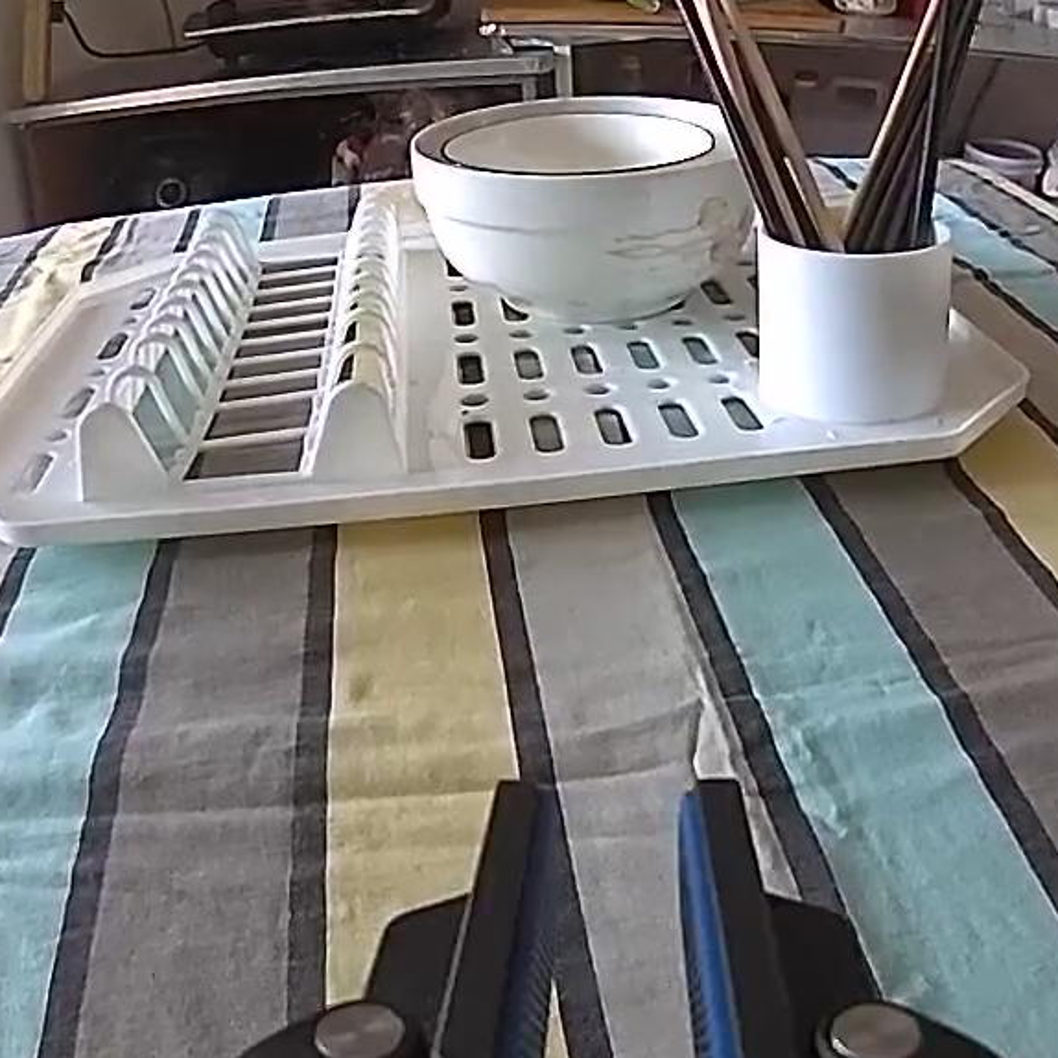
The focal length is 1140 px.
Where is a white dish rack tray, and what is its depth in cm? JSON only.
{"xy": [227, 386], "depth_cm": 42.7}
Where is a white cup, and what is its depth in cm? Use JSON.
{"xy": [850, 336], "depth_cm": 36.4}
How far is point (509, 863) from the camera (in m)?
0.105
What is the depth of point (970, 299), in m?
0.519
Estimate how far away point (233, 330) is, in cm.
46.9
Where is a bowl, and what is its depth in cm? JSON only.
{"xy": [596, 211], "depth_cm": 41.5}
